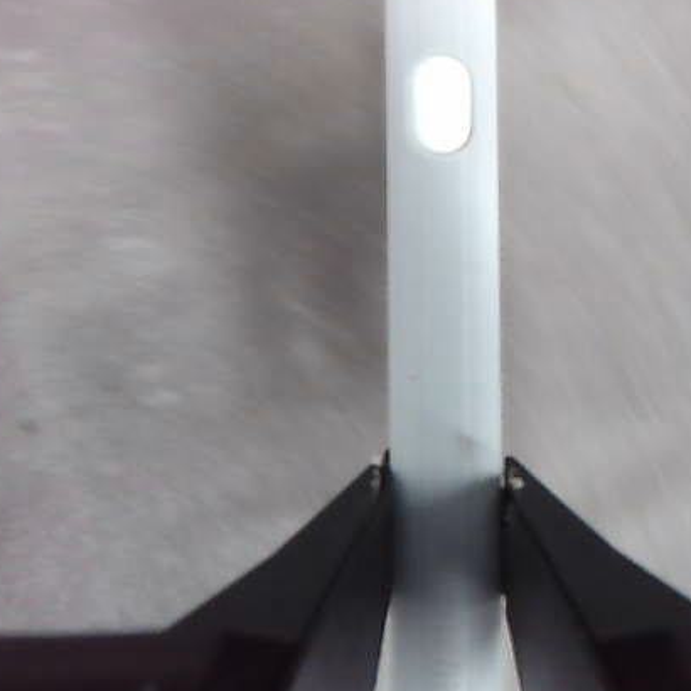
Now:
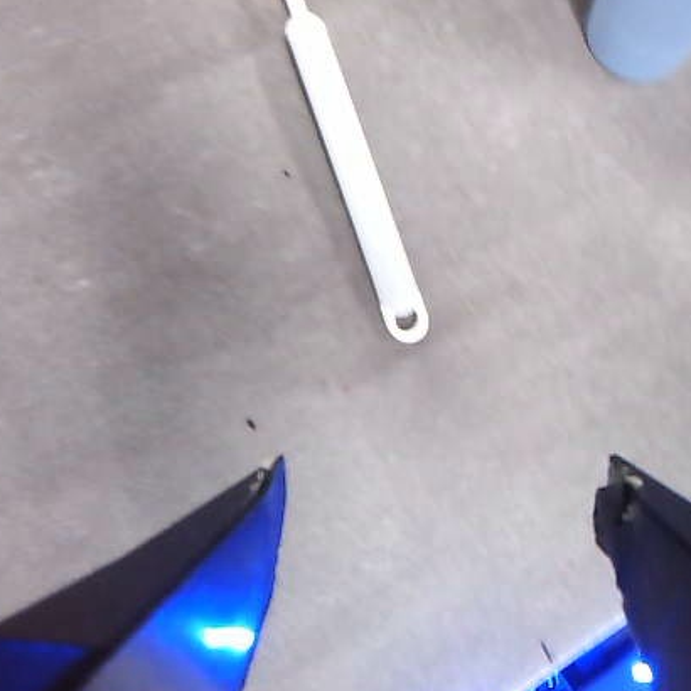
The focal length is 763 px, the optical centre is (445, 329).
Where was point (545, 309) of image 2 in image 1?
out of view
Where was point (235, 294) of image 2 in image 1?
[350, 421]
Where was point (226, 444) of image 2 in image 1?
hidden
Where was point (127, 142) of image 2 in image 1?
[233, 204]
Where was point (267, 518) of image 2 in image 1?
on the gripper
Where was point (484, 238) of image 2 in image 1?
[682, 366]
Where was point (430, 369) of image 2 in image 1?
hidden
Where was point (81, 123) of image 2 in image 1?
[179, 175]
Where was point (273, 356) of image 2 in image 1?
hidden
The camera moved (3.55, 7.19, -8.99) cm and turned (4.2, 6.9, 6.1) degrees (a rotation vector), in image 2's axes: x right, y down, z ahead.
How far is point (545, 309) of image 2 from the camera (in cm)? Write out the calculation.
Same point in image 1: out of view, so can't triangulate
Depth ≈ 37.1 cm
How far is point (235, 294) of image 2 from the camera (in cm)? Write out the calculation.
Same point in image 1: (350, 421)
Lens distortion: small
With the camera's turn undone = (350, 421) rotated by (-4.2, -6.9, -6.1) degrees = (267, 496)
Shift in y = 496 - 294 = 202 px
Pixels from centre = 496 - 329 = 167 px
Depth = (focal length * move down - pixels from centre * move ahead) / shift = (763 * 7.19 - 167 * (-8.99)) / 202 = (5485.97 - (-1501.33)) / 202 = 6987.3 / 202 = 34.6 cm
